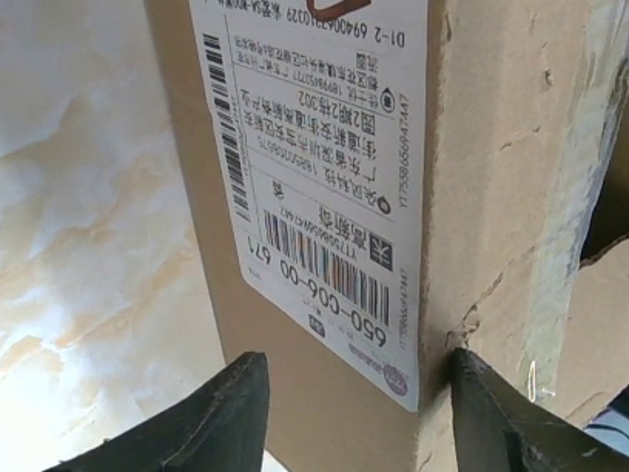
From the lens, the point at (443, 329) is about 12.7 cm away.
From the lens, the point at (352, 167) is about 11.8 cm away.
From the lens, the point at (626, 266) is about 22.0 cm away.
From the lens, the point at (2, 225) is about 16.1 cm away.
